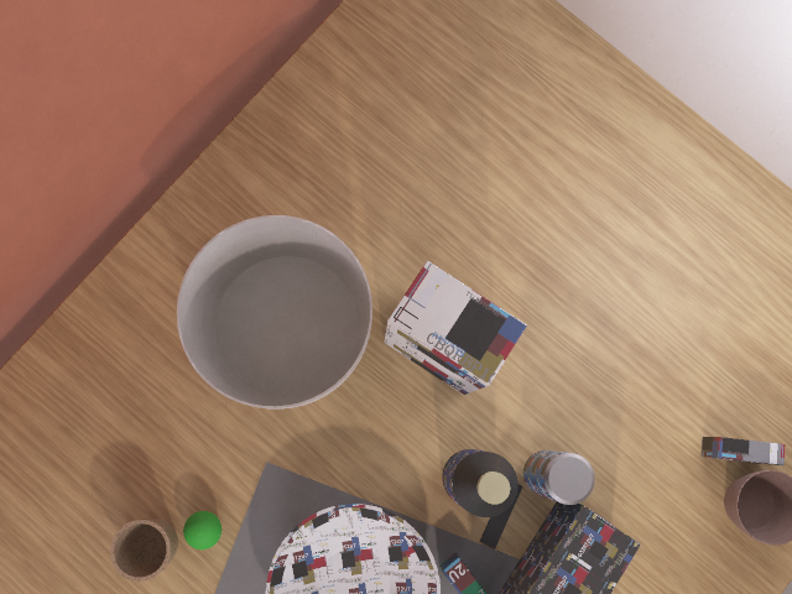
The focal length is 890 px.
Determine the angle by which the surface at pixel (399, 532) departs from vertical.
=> 40 degrees
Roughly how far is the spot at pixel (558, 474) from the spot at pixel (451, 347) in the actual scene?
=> 0.194 m
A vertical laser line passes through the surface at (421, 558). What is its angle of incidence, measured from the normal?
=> 51 degrees
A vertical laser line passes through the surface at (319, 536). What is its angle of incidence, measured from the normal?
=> 46 degrees
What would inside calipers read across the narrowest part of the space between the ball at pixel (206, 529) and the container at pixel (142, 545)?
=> 0.010 m
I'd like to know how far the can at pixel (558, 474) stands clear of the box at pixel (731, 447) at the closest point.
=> 0.161 m
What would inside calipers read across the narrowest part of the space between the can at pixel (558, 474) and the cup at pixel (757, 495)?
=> 0.177 m
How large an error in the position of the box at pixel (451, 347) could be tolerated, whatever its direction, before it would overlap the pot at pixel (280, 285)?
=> 0.016 m
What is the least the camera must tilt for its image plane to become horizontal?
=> 9 degrees
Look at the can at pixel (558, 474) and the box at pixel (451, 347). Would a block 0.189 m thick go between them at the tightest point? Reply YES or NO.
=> NO
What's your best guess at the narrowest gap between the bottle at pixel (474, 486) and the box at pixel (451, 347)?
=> 0.063 m
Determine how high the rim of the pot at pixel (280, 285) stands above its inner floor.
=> 0.138 m
